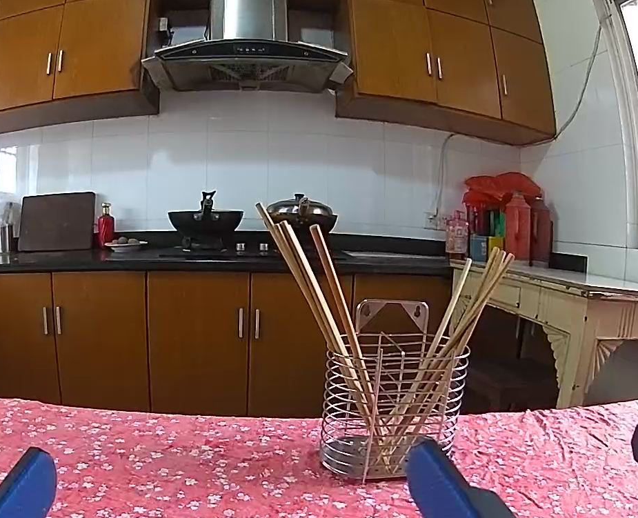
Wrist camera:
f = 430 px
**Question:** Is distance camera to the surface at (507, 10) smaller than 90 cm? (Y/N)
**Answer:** N

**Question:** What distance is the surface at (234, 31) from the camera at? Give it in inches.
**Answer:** I'd say 65.6 in.

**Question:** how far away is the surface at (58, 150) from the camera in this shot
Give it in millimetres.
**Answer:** Estimated at 1831 mm.

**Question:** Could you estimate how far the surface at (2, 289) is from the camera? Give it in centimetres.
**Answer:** About 130.4 cm from the camera.

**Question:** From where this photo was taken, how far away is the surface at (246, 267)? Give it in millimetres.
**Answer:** The camera is 1477 mm from the surface at (246, 267).

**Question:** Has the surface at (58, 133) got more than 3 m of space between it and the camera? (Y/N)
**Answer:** N

